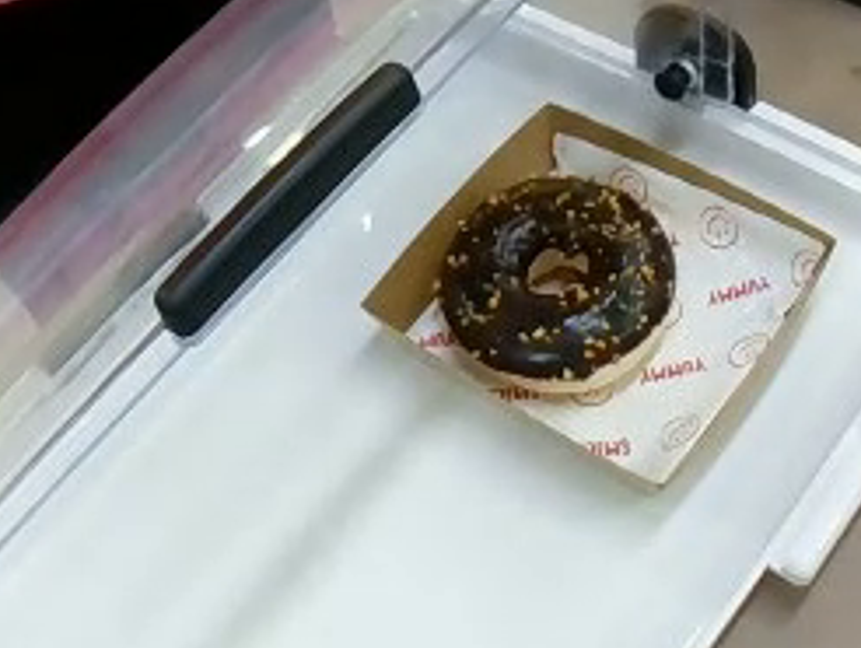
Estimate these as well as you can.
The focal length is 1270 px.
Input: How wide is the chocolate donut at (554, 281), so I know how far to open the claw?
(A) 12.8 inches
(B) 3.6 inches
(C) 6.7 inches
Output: (B) 3.6 inches
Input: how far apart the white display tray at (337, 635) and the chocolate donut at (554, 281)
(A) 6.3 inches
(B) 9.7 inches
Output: (A) 6.3 inches
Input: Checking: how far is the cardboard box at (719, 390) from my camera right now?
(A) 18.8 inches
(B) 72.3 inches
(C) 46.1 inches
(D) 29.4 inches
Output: (A) 18.8 inches
